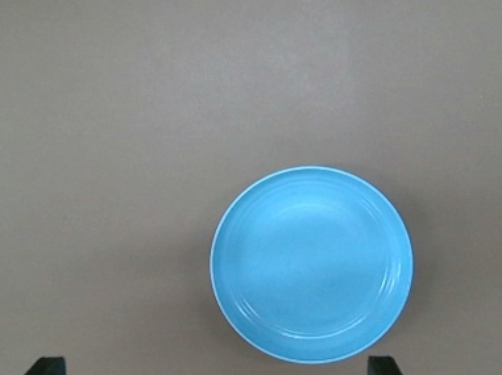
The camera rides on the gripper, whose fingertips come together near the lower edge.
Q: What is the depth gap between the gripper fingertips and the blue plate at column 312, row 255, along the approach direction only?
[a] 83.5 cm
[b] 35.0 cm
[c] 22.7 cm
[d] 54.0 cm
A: b
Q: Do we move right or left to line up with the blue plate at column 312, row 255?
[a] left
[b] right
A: b
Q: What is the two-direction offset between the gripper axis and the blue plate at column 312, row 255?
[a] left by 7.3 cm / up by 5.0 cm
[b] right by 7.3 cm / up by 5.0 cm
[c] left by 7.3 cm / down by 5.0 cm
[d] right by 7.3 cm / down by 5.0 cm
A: d
